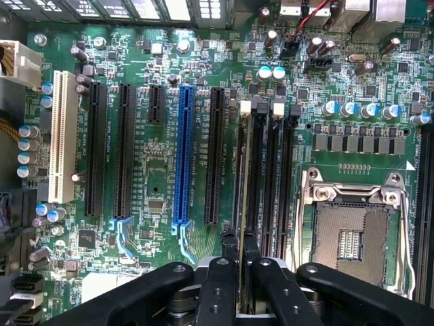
Let me know the depth of the ram near (242,177).
18.2 centimeters
If you stretched a string from the ram near (242,177) straight to the spot at (207,20), how long would it be?
10.5 centimeters
Tell me the distance from the viewpoint to the empty processor socket near (353,234).
18.1 centimeters
Would you say the motherboard near (157,170) sits under 40 centimeters away from the camera?
yes
